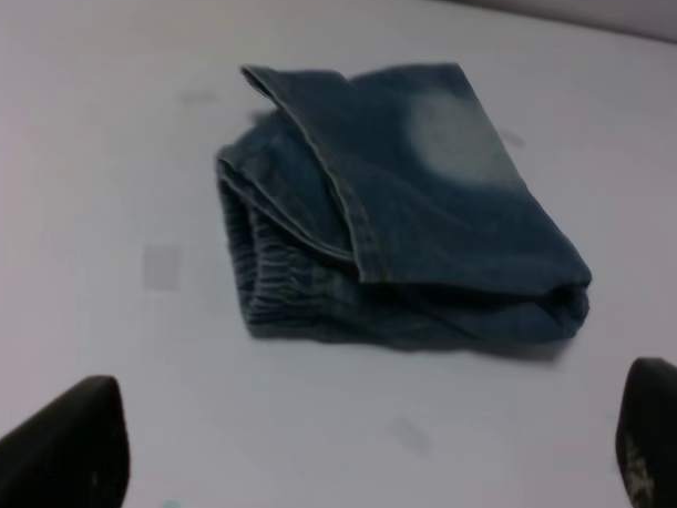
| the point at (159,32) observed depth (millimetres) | 459 |
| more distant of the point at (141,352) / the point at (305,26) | point at (305,26) |
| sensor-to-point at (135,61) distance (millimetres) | 438 |
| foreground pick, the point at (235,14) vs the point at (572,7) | point at (235,14) |
